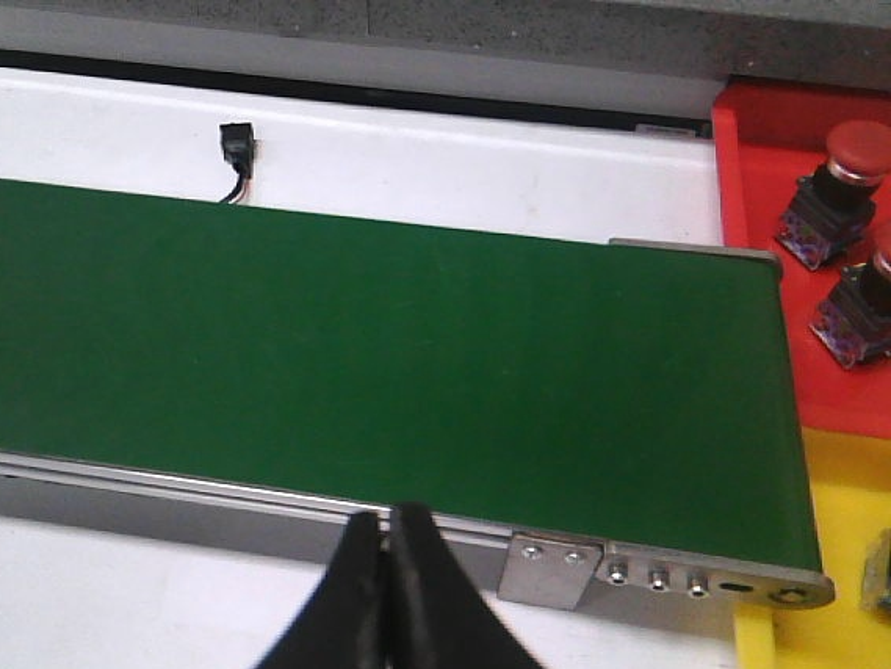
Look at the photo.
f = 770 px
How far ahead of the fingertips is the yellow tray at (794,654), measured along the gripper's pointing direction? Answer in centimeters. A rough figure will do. Approx. 16 cm.
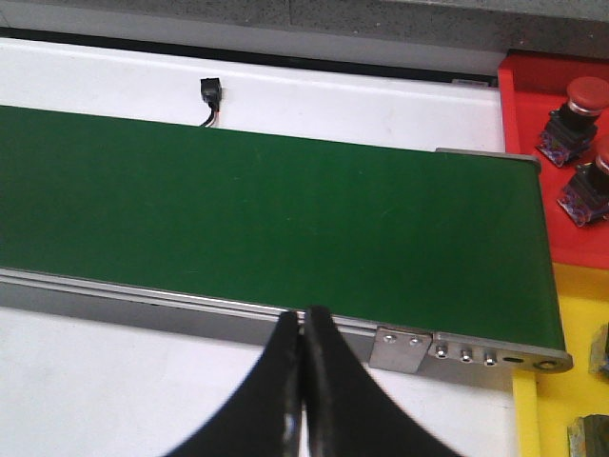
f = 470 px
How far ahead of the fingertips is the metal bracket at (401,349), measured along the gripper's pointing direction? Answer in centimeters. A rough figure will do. Approx. 15 cm.
